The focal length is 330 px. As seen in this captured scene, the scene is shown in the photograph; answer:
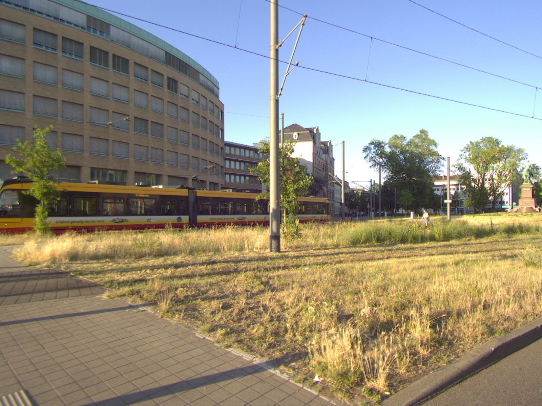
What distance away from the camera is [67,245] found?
944cm

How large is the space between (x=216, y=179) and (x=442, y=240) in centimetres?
5236

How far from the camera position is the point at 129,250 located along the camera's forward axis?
1015 centimetres

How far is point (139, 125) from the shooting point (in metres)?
45.7

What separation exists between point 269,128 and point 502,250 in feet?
27.2

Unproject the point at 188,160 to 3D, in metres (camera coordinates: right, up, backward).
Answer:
(-13.15, 6.50, -53.75)

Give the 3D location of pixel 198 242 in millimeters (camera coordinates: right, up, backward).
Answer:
(-2614, -1351, -12050)

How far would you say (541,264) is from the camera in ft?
25.5

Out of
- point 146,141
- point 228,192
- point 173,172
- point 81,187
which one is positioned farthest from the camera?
point 173,172

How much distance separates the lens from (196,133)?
56181 mm

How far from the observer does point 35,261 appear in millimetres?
8316

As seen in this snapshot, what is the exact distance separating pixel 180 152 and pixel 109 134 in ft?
39.0

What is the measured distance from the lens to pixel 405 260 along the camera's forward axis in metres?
8.00

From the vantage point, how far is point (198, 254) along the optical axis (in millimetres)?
9791

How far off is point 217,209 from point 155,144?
75.4 feet

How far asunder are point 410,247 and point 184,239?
809 cm

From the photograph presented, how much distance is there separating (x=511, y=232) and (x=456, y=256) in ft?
38.5

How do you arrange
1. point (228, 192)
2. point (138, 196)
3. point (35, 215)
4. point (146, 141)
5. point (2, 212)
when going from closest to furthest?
point (35, 215)
point (2, 212)
point (138, 196)
point (228, 192)
point (146, 141)

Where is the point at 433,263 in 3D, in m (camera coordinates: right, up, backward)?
(3.77, -1.35, -7.68)

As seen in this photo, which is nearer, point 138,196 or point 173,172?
point 138,196

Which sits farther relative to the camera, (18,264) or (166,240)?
(166,240)

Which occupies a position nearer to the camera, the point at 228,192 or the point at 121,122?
the point at 228,192

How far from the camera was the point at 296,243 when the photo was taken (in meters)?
13.0
